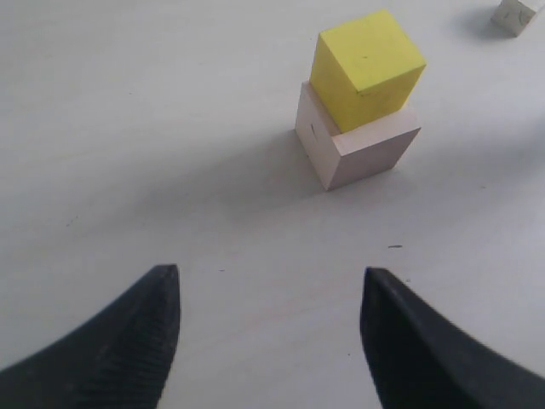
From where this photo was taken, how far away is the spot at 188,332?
About 35.7 cm.

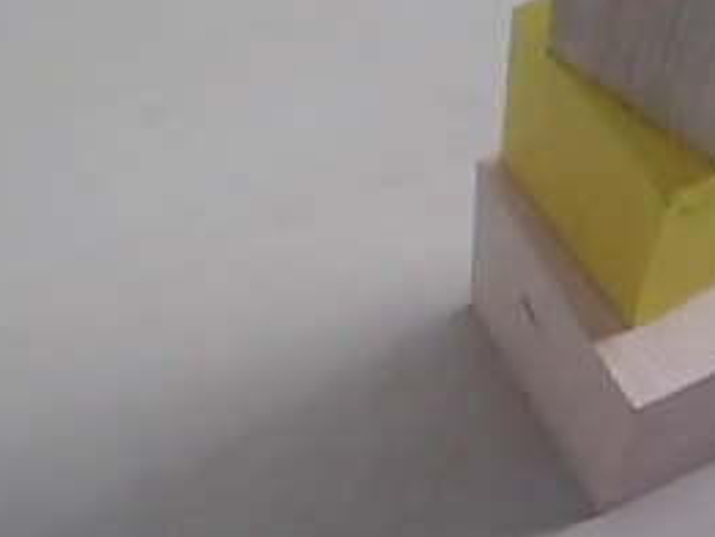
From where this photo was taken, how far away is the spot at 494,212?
About 36.4 cm.

